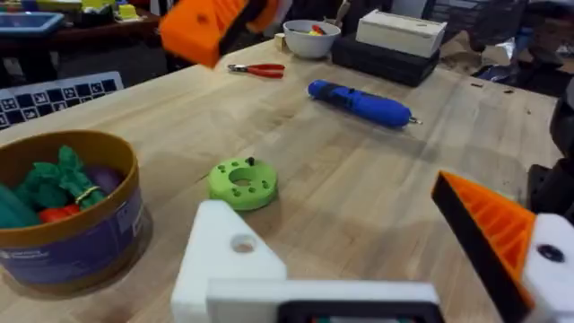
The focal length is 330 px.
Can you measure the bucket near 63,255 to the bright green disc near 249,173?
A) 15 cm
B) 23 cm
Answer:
B
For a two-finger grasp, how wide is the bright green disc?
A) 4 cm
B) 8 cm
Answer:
B
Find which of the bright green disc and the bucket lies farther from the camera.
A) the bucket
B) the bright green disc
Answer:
B
